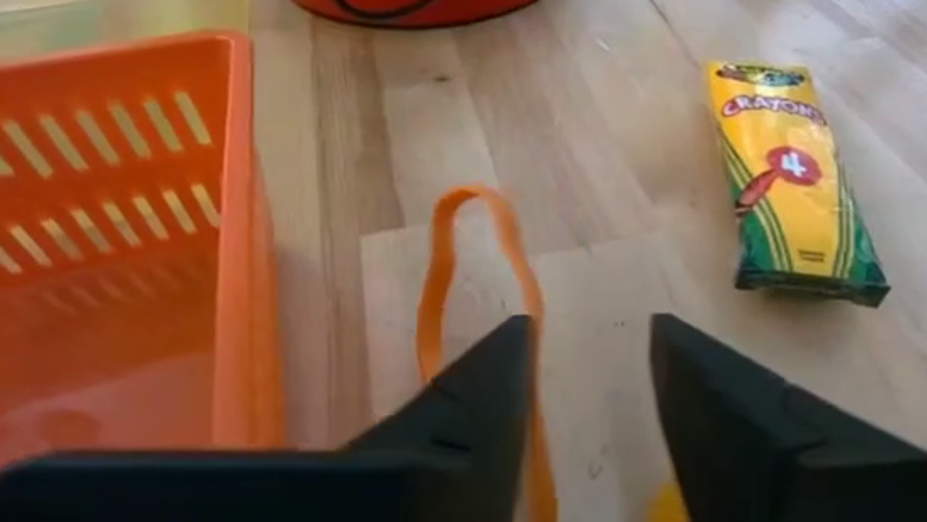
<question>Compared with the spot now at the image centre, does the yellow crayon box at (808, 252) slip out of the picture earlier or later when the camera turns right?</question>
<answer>later</answer>
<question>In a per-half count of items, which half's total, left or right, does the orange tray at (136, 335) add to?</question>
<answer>left</answer>
